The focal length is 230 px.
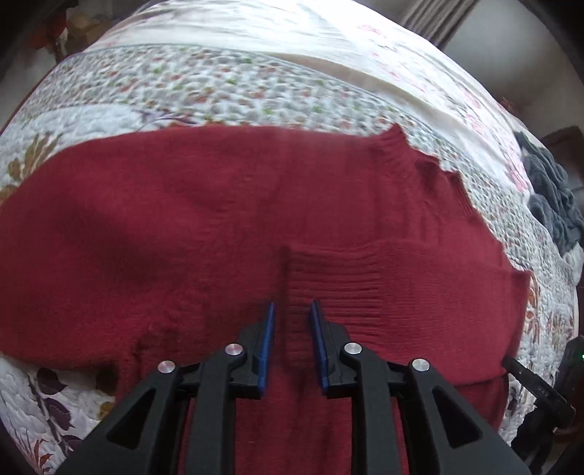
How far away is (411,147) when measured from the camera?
21.5 cm

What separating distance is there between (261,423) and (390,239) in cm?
15.6

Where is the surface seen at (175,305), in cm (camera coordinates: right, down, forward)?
(-6.2, 3.0, 10.6)

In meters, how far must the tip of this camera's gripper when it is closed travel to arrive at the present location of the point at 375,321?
0.06

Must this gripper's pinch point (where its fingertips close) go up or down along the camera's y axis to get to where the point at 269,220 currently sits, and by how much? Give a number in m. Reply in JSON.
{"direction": "up", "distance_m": 0.052}

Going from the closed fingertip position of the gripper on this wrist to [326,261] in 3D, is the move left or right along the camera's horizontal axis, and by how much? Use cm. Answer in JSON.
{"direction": "right", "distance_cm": 2.2}

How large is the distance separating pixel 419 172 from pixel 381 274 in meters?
0.14

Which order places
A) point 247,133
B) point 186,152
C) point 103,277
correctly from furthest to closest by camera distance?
point 247,133, point 186,152, point 103,277

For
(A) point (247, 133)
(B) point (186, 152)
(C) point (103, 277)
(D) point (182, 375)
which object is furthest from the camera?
(A) point (247, 133)

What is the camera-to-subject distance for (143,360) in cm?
8.7

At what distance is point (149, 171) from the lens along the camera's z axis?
123 mm

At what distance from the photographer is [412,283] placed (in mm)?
154

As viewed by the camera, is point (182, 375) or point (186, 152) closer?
point (182, 375)

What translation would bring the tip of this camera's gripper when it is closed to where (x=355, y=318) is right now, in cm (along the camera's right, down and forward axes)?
(4.1, 0.9, 0.3)

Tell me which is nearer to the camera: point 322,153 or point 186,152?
point 186,152

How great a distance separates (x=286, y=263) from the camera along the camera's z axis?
13.4cm

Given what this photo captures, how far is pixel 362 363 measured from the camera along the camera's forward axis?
68mm

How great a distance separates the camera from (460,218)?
210 mm

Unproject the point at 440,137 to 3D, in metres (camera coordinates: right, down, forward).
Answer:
(0.238, -0.178, 0.269)

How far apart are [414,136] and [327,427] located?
326mm

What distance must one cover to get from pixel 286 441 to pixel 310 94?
1.050 ft

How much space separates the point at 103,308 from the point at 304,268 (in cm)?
12.5

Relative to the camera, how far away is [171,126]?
0.15 m

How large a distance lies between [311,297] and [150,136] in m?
0.17

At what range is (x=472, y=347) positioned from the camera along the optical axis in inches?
6.10

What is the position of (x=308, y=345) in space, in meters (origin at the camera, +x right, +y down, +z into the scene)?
(0.010, 0.057, 0.123)
